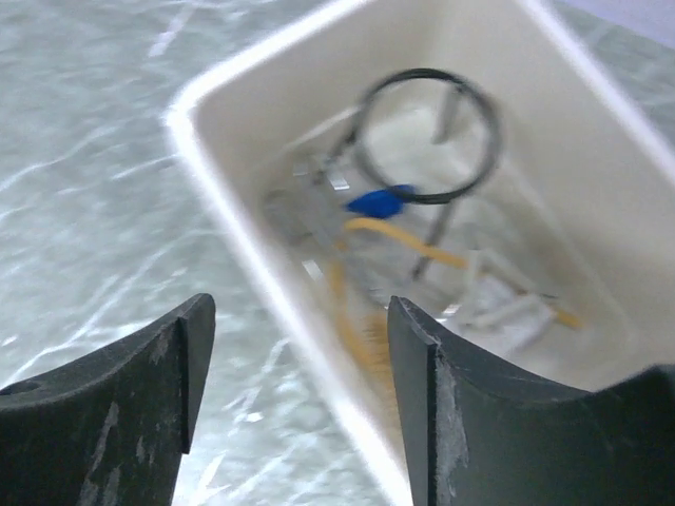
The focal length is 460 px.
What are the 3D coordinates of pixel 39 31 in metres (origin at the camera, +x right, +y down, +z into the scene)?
(-0.275, -0.205, 0.406)

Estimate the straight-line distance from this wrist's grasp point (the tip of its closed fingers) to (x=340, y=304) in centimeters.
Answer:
21.7

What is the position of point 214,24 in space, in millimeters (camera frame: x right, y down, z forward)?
(-113, -209, 411)

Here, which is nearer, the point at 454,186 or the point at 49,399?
the point at 49,399

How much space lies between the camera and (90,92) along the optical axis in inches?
15.55

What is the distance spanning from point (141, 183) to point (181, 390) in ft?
0.991

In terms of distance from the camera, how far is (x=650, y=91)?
1.342 feet

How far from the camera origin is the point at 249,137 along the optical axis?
0.301 metres

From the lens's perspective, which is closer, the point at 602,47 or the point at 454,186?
the point at 454,186

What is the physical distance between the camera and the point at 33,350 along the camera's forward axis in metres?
0.350

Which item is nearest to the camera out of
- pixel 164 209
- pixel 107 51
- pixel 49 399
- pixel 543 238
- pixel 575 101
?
pixel 49 399

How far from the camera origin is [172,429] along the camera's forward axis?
0.113 metres

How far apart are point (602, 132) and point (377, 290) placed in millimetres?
186

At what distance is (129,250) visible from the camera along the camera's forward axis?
36.8 centimetres

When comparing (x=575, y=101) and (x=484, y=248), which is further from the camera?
(x=484, y=248)

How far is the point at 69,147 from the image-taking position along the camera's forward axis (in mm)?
384

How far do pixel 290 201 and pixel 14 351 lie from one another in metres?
0.251

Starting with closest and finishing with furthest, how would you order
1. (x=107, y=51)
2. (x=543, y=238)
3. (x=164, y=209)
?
(x=543, y=238), (x=164, y=209), (x=107, y=51)

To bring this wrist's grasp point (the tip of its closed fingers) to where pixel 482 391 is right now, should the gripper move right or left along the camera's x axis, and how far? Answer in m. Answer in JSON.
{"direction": "right", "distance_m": 0.034}

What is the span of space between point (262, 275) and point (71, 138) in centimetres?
27.9

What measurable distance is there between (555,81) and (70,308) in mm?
380

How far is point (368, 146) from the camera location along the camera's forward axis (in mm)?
387

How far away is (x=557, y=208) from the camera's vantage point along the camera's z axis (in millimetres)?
325

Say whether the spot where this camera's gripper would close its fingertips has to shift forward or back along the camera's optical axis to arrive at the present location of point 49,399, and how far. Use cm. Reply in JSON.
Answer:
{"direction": "back", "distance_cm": 8.2}

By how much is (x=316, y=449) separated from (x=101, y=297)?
0.682ft

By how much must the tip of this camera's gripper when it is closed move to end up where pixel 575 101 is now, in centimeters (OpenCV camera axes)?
(14.7, -10.4, 11.4)

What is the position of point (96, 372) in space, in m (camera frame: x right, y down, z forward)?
(-0.046, 0.023, 0.085)
